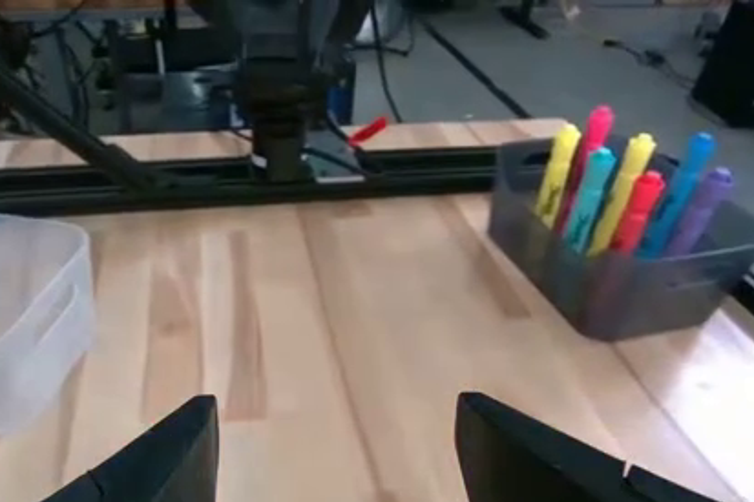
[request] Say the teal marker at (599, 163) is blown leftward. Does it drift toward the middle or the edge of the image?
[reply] the middle
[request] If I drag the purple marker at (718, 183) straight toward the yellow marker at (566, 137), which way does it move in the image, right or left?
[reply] left
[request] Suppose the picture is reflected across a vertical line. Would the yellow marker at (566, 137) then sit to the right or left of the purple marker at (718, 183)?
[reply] right
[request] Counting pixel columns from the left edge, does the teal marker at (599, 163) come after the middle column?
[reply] yes
